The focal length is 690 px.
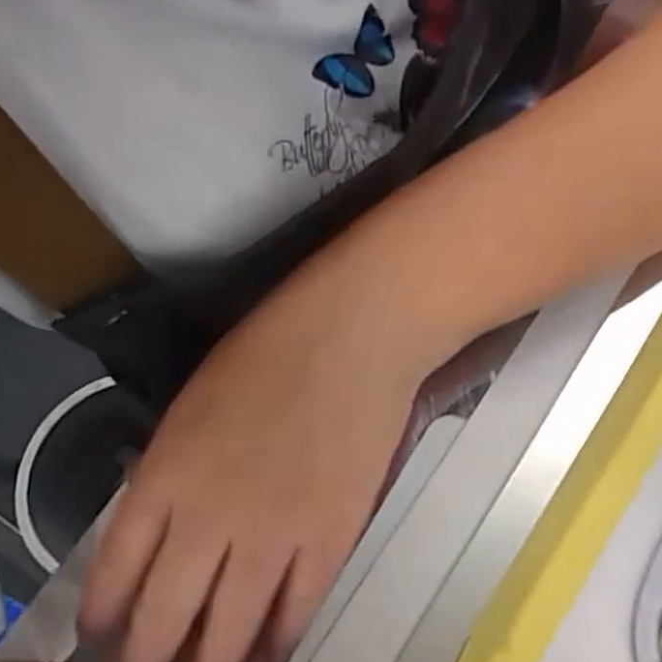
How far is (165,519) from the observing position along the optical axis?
0.21 m

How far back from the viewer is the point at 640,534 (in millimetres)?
243

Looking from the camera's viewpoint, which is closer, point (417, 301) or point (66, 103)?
point (66, 103)

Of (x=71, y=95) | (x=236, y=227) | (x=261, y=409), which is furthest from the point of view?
(x=236, y=227)

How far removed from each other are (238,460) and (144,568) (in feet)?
0.15

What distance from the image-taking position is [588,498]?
0.25 meters

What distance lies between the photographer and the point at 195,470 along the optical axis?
0.680ft

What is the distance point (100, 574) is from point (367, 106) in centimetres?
18.7

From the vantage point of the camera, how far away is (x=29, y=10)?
176 millimetres

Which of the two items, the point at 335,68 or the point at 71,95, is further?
the point at 335,68

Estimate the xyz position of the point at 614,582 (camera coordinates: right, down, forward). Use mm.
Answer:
(101, 90, 241)

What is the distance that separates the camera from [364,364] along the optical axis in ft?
0.70

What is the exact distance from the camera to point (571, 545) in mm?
246

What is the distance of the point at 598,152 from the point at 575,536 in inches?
5.38

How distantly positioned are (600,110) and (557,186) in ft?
0.09

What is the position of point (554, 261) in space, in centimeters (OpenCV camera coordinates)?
(7.5, -2.3, 22.5)

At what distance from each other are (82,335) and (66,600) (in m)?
0.13

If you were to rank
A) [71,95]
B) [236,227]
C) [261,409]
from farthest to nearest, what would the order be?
1. [236,227]
2. [261,409]
3. [71,95]

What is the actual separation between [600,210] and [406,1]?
105 millimetres

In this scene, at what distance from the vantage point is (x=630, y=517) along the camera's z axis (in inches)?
9.67

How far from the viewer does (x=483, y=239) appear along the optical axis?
8.69 inches

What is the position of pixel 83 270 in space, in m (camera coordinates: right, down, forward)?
(-0.078, -0.020, 0.226)

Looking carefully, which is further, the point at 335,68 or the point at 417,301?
the point at 335,68
